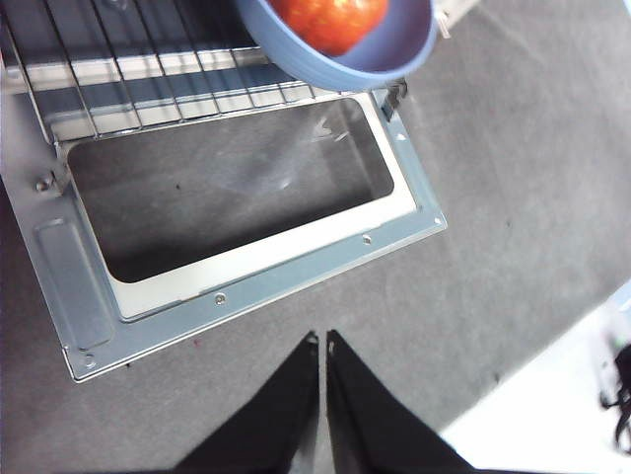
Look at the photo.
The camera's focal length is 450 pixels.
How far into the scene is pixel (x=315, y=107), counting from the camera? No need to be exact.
Close to 16 inches.
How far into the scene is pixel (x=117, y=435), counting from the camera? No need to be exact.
Close to 11 inches.
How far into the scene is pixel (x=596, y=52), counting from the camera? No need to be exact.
Close to 27 inches.
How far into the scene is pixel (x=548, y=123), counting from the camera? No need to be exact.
Close to 23 inches.
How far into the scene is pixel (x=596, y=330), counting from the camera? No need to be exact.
Close to 20 inches.
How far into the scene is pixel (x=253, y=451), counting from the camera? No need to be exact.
Close to 3 inches.
